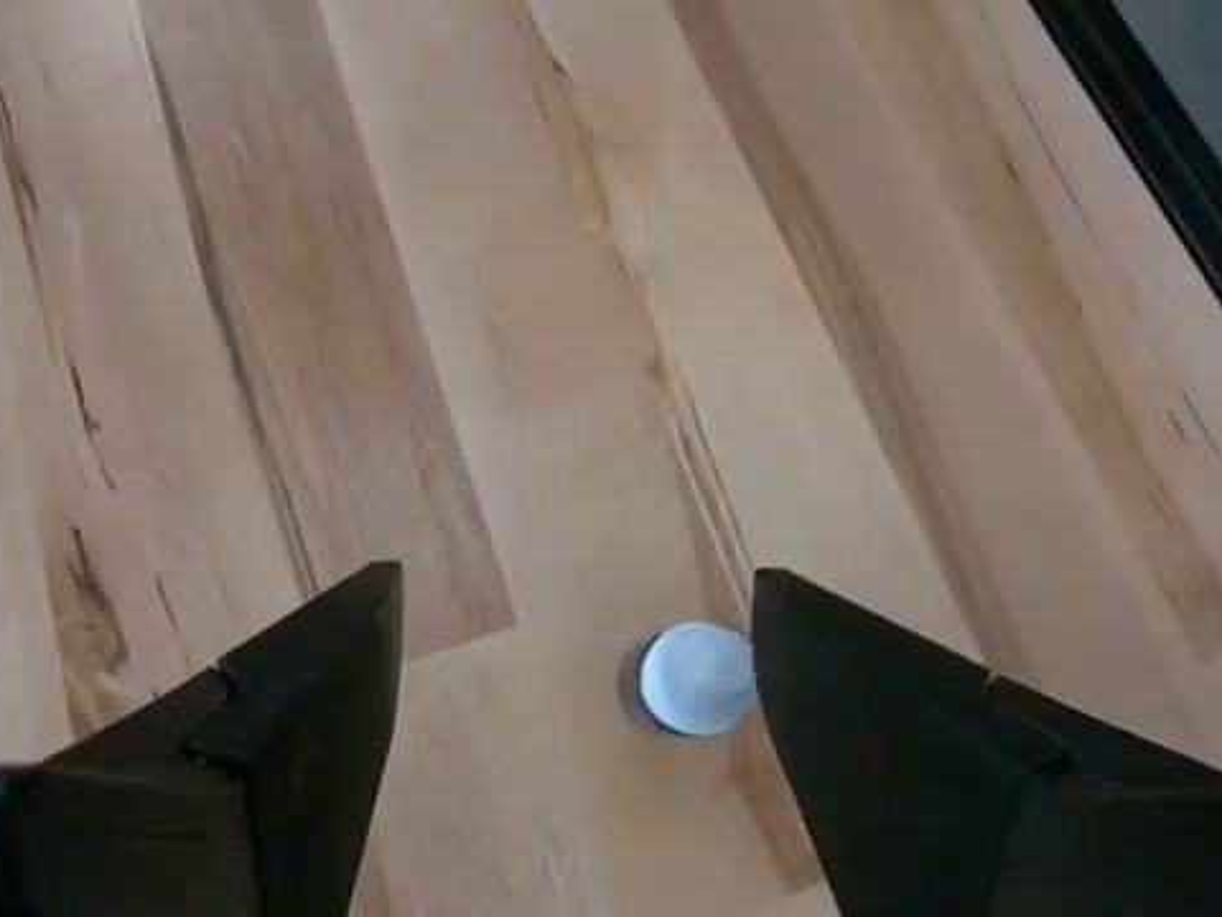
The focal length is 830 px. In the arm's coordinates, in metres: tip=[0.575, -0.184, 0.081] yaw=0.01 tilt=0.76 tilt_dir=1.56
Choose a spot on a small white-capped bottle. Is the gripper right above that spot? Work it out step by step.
Small white-capped bottle: pixel (698, 681)
Where the gripper would land: (566, 679)
Gap right in the image ≈ 0.018 m
Gap up in the image ≈ -0.006 m
Image right, in the arm's axes = (cos(yaw), sin(yaw)) = (cos(0.01), sin(0.01)) = (1.000, 0.010)
Image up, in the arm's axes = (-sin(yaw), cos(yaw)) = (-0.010, 1.000)
Move = gap right × image right + gap up × image up = 0.018 × (1.000, 0.010) + (-0.006) × (-0.010, 1.000) = (0.018, -0.006) m
New position = tip + move = (0.575, -0.184) + (0.018, -0.006) = (0.593, -0.190) m
Length of the move = √(0.018² + (-0.006)²) = 0.019 m
Lined up (within 0.02 m)? 0.019 < 0.02, so yes
